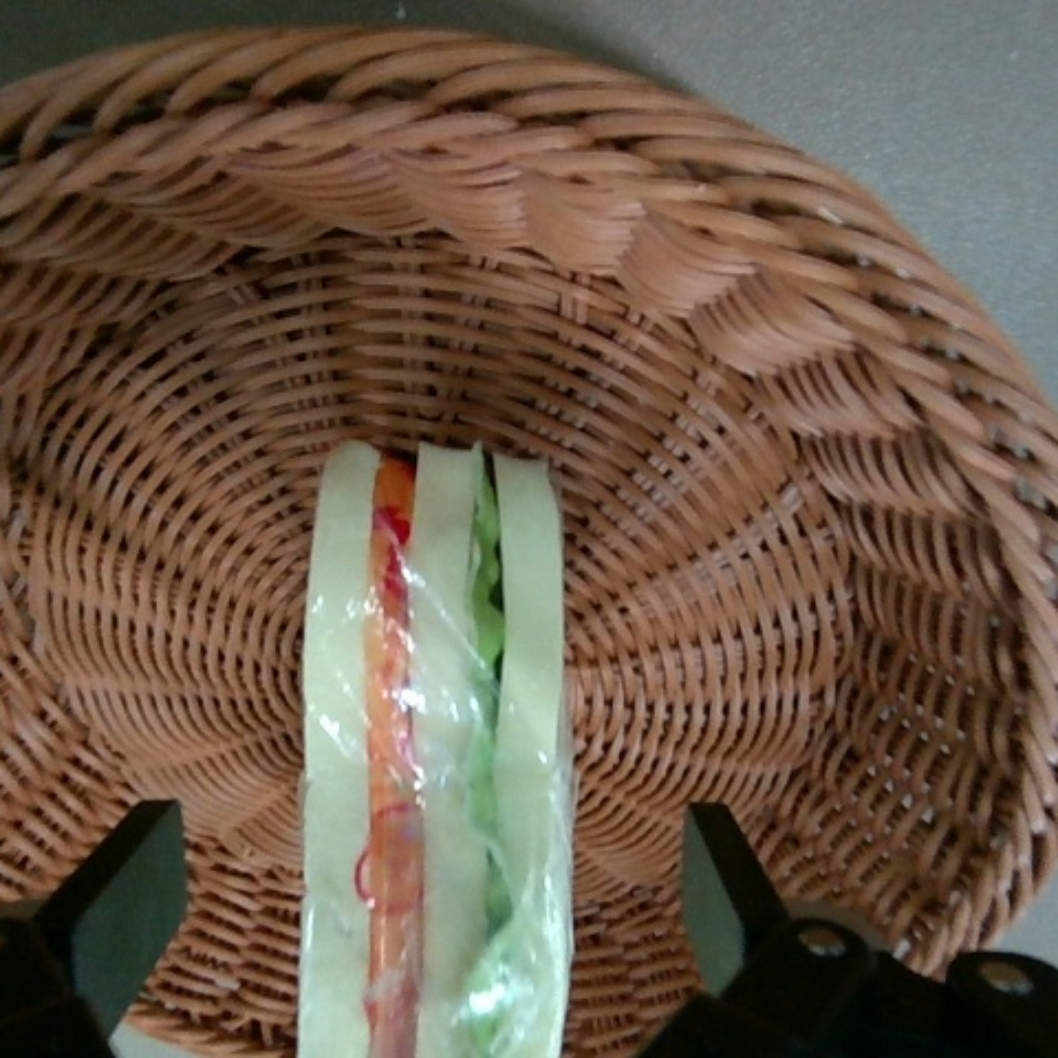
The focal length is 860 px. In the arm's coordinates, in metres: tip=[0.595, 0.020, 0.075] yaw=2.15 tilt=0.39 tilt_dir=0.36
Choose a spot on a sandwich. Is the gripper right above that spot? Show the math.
Sandwich: pixel (430, 726)
Where the gripper would land: (440, 814)
Gap right in the image ≈ -0.002 m
Gap up in the image ≈ 0.017 m
Image right, in the arm's axes = (cos(yaw), sin(yaw)) = (cos(2.15), sin(2.15)) = (-0.547, 0.837)
Image up, in the arm's axes = (-sin(yaw), cos(yaw)) = (-0.837, -0.547)
Move = gap right * image right + gap up * image up = -0.002 * (-0.547, 0.837) + 0.017 * (-0.837, -0.547) = (-0.013, -0.011) m
New position = tip + move = (0.595, 0.020) + (-0.013, -0.011) = (0.582, 0.009) m
Distance to move = sqrt((-0.013)^2 + (-0.011)^2) = 0.017 m
Lined up (within 0.02 m)? 0.017 < 0.02, so yes
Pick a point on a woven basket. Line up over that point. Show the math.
Woven basket: pixel (832, 554)
Where the gripper would land: (440, 814)
Gap right in the image ≈ 0.083 m
Gap up in the image ≈ 0.023 m
Image right, in the arm's axes = (cos(yaw), sin(yaw)) = (cos(2.15), sin(2.15)) = (-0.547, 0.837)
Image up, in the arm's axes = (-sin(yaw), cos(yaw)) = (-0.837, -0.547)
Move = gap right * image right + gap up * image up = 0.083 * (-0.547, 0.837) + 0.023 * (-0.837, -0.547) = (-0.065, 0.057) m
New position = tip + move = (0.595, 0.020) + (-0.065, 0.057) = (0.530, 0.077) m
Distance to move = sqrt((-0.065)^2 + 0.057^2) = 0.086 m
Lined up before moving (within 0.02 m)? 0.086 >= 0.02, so no
